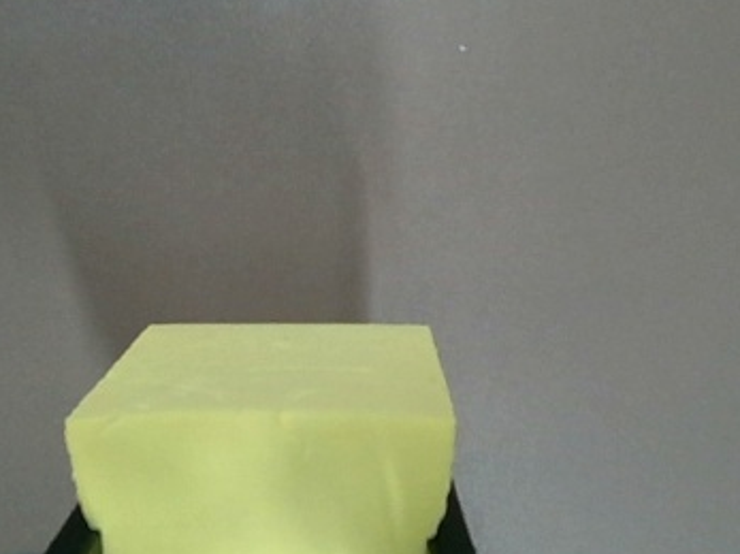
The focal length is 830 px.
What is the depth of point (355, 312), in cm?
22.9
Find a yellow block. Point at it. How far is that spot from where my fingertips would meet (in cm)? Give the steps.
Where the fingertips would meet: pixel (272, 545), depth ≈ 16.4 cm
Yellow block: pixel (263, 463), depth ≈ 13.0 cm
Ahead = object depth - fingertip depth = 13.0 - 16.4 = -3.4 cm
Right of the fingertips ≈ 0.1 cm
Down from the fingertips ≈ -2.6 cm
Straight-line distance = sqrt(ahead^2 + right^2 + down^2) = sqrt((-3.4)^2 + 0.1^2 + (-2.6)^2) = 4.3 cm
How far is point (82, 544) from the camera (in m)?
0.132
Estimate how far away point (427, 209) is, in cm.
22.6
